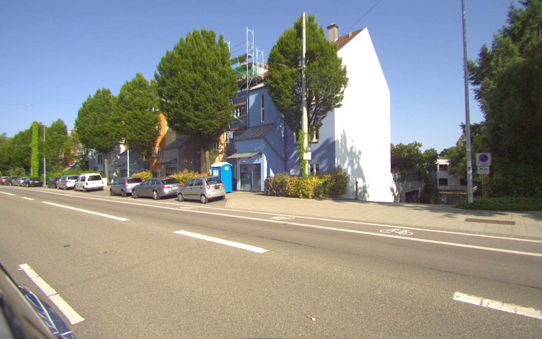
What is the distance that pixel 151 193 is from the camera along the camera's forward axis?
1938 centimetres

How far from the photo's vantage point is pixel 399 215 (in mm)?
10348

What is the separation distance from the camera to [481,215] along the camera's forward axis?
9581 mm

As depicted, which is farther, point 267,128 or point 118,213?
point 267,128

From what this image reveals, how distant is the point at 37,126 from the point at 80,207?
5559 centimetres

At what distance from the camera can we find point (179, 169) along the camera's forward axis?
90.5ft

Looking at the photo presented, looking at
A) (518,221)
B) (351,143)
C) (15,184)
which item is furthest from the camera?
(15,184)

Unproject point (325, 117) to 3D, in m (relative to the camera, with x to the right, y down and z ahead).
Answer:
(3.61, -3.08, 17.35)

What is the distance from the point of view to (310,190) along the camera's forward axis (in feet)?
52.9

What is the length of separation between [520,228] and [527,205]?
388cm

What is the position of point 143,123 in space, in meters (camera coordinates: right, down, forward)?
(-12.85, -4.55, 29.35)

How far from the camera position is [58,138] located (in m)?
48.7

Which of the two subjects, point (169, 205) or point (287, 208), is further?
point (169, 205)

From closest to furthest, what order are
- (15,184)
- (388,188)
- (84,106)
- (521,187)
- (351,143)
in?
(521,187)
(351,143)
(388,188)
(84,106)
(15,184)

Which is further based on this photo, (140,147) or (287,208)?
(140,147)

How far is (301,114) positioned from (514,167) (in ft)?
34.7

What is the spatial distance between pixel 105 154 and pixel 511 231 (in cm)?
4212

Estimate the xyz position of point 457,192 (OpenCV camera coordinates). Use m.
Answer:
(39.41, 4.83, 58.25)

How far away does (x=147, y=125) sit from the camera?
2982cm

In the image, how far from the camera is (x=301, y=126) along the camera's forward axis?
58.5 ft

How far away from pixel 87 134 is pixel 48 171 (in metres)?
32.4

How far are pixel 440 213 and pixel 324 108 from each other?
8624 millimetres

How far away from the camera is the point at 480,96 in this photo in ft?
87.9
